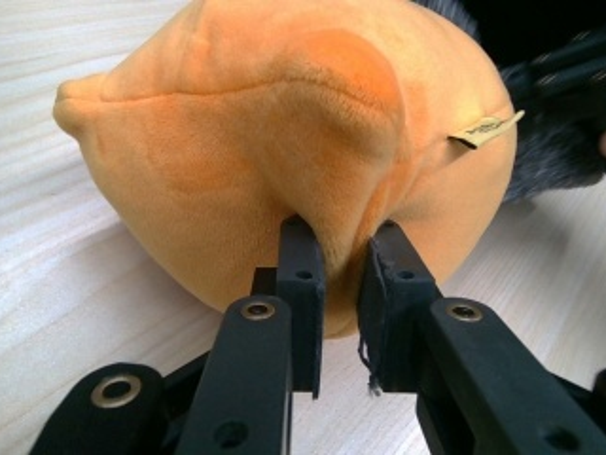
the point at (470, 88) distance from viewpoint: 11.0 cm
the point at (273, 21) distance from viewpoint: 10.1 cm
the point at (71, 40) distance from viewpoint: 21.3 cm
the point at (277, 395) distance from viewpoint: 5.4 cm
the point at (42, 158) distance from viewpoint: 16.9 cm
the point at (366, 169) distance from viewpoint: 8.6 cm
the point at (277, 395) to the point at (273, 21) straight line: 8.6 cm
